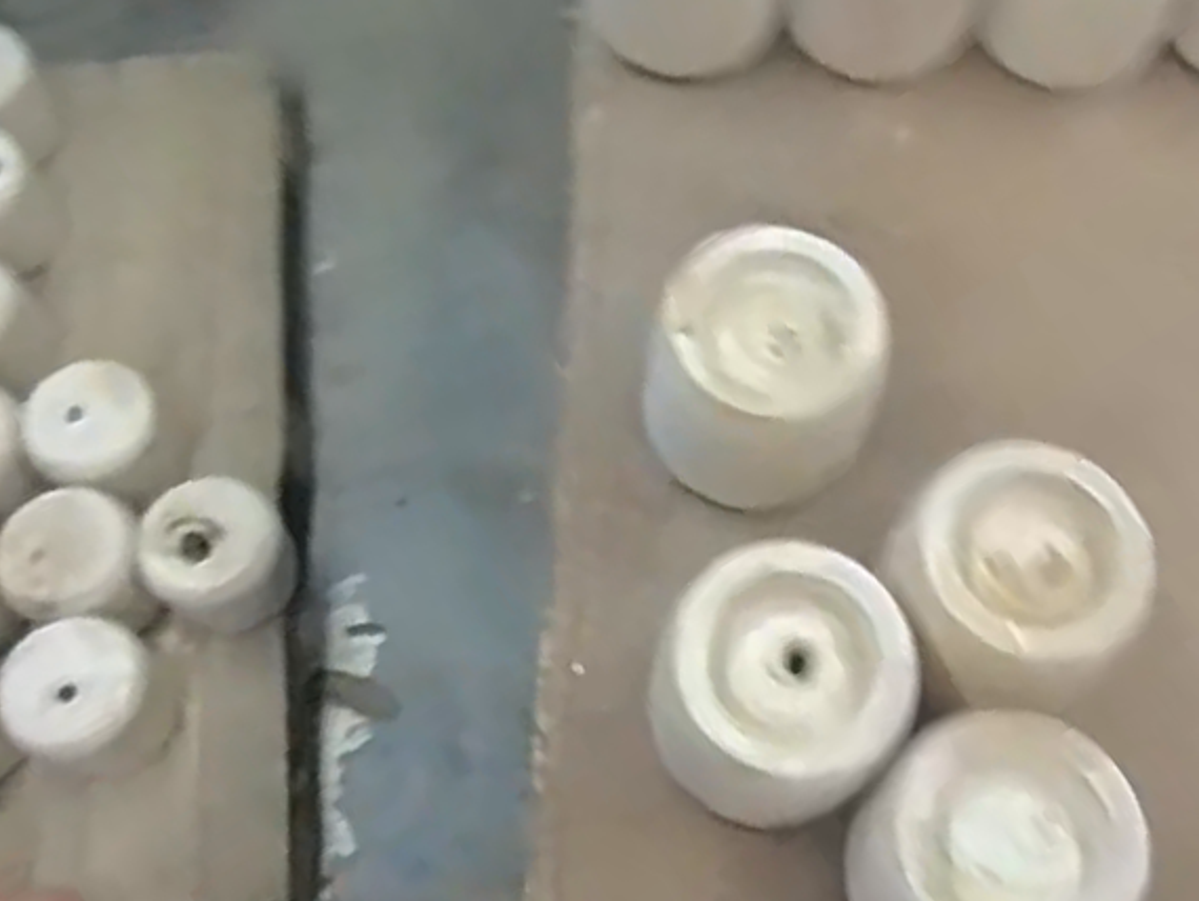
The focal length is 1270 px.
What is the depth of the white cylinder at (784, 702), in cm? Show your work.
Edge pixels: (784, 540), (784, 828)
Actual size ~ 15.5 cm
Size in pixels = 828 - 540 = 288 px
Distance from the camera = focal length * actual size / size in pixels = 1270 * 15.5 / 288 = 68.4 cm
